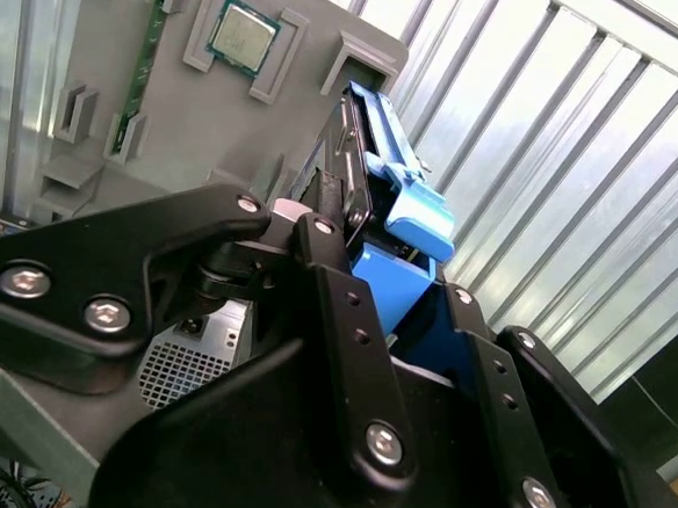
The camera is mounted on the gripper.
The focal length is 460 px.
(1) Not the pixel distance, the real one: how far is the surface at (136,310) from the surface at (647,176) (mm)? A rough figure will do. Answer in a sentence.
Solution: My estimate is 415 millimeters.
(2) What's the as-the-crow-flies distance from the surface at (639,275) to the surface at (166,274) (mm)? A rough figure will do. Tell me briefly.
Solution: Around 451 millimeters.
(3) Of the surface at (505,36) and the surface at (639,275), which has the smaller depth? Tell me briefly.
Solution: The surface at (505,36), I think.
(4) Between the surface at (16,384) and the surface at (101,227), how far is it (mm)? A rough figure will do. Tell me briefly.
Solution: Straight line: 29 millimeters.
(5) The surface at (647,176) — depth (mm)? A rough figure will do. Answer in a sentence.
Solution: The surface at (647,176) sits about 369 millimeters away.
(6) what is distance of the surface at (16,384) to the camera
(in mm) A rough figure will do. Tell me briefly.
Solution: Around 61 millimeters.
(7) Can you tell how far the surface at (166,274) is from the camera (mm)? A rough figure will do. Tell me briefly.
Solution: 88 millimeters.
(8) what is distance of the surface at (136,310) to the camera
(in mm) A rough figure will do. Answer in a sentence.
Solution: I'd say 69 millimeters.
